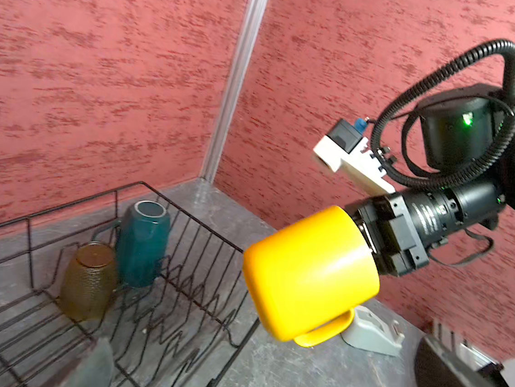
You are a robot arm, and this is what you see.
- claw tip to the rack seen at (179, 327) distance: 443 mm
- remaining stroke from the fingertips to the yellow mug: 122 mm
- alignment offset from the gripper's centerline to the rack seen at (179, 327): left 126 mm; down 324 mm
